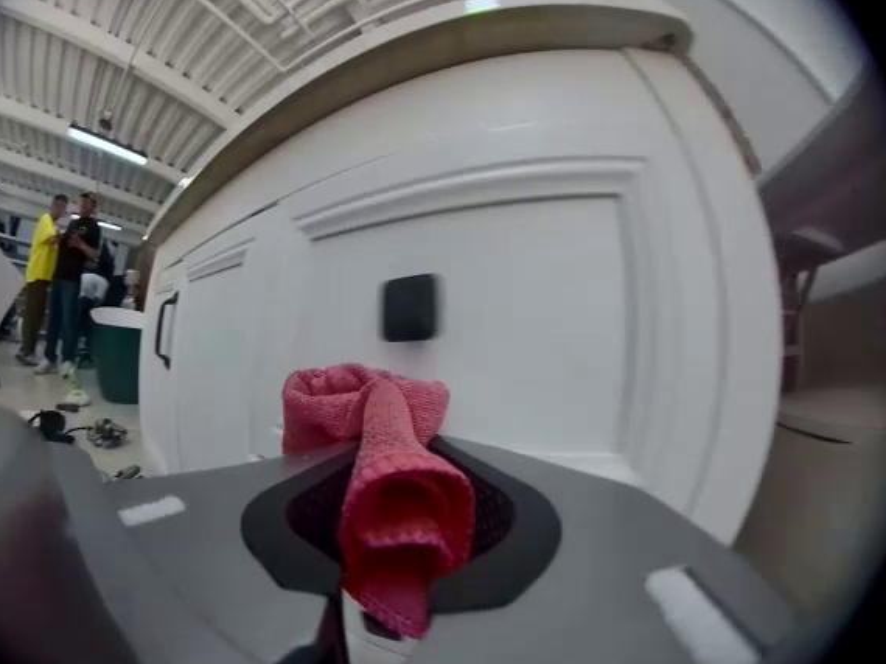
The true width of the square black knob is 30 mm.
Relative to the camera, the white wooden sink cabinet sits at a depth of 95 mm.
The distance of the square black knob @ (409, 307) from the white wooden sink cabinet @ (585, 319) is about 85 mm.
